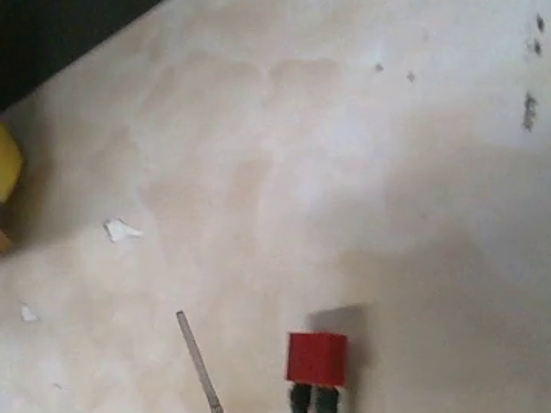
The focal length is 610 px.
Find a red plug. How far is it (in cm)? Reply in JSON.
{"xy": [318, 359], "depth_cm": 12.5}
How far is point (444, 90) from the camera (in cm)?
12.2
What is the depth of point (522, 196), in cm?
11.1
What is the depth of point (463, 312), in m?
0.116
